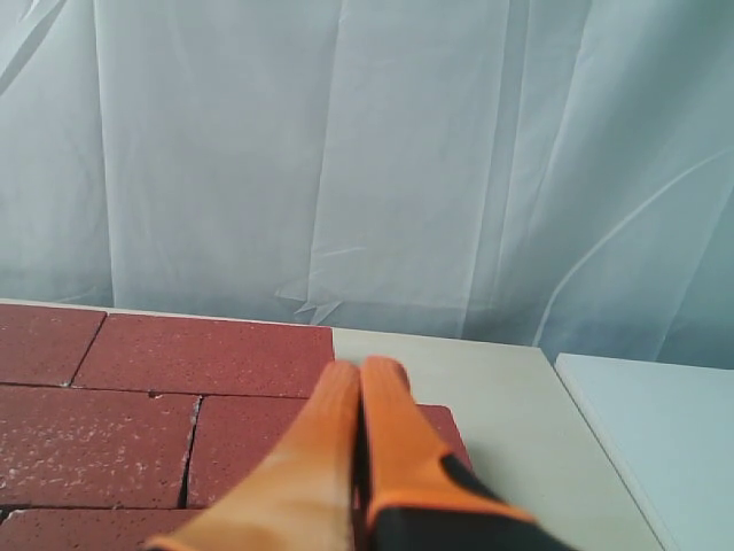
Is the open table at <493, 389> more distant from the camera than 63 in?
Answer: No
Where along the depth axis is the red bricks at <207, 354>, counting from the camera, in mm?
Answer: About 560 mm
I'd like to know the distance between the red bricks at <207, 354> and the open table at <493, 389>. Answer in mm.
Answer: About 335 mm
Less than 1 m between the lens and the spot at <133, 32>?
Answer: Yes
